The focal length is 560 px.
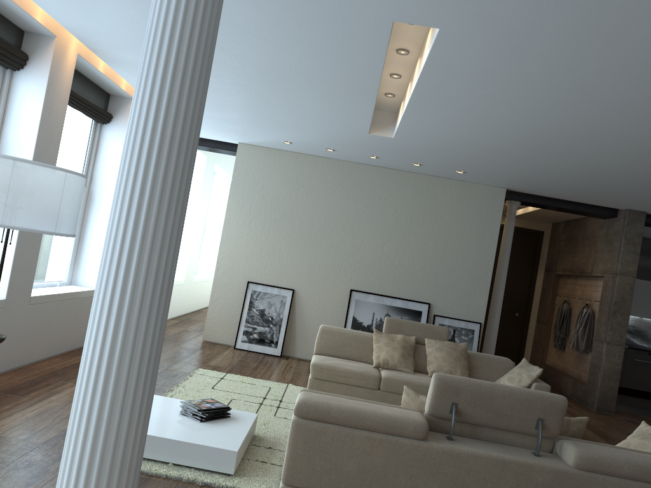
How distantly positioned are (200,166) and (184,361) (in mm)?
4760

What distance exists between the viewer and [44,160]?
5.08 m

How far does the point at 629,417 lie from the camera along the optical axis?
8212 mm

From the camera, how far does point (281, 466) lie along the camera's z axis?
3910mm

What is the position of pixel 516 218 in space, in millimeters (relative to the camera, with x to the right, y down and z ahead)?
(3785, -510, 11170)

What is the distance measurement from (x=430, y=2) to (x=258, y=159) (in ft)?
18.0

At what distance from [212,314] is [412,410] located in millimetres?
5396

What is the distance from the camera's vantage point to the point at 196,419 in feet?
13.3

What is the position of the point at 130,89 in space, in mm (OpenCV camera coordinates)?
(-2292, -1813, 6631)

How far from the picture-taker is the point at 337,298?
829cm

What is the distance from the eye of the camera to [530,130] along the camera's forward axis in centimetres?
522

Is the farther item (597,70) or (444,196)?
(444,196)

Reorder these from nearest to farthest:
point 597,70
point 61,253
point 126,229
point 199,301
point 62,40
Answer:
point 126,229, point 597,70, point 62,40, point 61,253, point 199,301

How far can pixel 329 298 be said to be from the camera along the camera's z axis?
8.29 meters

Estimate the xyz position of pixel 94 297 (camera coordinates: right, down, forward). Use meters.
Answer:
(-0.52, 0.12, 1.28)

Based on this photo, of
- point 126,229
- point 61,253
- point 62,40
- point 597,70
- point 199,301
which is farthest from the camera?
point 199,301

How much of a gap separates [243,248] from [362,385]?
3159 millimetres

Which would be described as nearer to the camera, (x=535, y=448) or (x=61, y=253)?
(x=535, y=448)

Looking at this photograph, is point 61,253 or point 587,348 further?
point 587,348

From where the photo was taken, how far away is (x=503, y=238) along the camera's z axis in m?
8.72

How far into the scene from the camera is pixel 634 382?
10.4 m

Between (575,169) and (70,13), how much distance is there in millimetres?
5297

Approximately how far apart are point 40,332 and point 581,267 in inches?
320
